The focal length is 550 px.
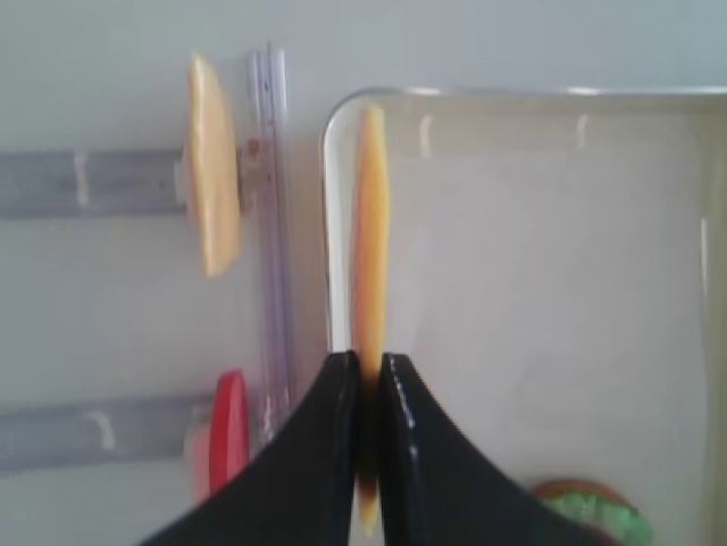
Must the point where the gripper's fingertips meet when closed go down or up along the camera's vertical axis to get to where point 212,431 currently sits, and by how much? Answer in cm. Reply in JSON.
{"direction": "down", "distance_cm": 4.9}

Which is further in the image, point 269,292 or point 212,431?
point 269,292

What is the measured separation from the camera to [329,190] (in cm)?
29.9

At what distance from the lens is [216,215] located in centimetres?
20.7

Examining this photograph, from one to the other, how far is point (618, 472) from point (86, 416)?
0.31 metres

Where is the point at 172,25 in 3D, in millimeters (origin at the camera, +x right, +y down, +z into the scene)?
(-99, -114, 288)

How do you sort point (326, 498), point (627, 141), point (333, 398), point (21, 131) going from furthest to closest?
1. point (627, 141)
2. point (21, 131)
3. point (333, 398)
4. point (326, 498)

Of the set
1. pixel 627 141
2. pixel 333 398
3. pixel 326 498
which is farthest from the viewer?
pixel 627 141

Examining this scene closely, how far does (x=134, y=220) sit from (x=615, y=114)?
0.27m

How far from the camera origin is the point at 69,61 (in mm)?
285

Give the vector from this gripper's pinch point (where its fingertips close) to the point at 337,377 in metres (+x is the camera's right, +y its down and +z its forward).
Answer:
(-0.006, -0.004, -0.018)

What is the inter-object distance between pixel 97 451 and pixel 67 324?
7.1 cm

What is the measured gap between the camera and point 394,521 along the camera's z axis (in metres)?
0.09

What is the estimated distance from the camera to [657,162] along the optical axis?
0.32 meters

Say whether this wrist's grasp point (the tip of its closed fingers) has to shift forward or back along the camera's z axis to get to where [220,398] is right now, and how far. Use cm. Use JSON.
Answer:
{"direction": "forward", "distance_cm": 12.9}

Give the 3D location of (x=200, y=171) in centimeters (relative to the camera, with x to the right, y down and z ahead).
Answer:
(-5.9, -2.8, 20.1)

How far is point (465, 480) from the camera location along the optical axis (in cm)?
7.2

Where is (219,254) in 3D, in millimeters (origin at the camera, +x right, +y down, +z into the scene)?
(-54, 2, 208)

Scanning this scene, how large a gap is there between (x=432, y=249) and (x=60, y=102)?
0.686 ft

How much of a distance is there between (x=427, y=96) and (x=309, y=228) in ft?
0.32

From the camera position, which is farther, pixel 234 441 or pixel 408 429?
pixel 234 441

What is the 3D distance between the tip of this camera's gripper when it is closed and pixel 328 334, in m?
0.19

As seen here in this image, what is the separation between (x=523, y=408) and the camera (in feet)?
1.09

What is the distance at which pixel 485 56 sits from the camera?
0.30 m

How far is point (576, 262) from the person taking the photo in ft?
1.07

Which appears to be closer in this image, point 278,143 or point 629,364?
point 278,143

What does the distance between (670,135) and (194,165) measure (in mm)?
265
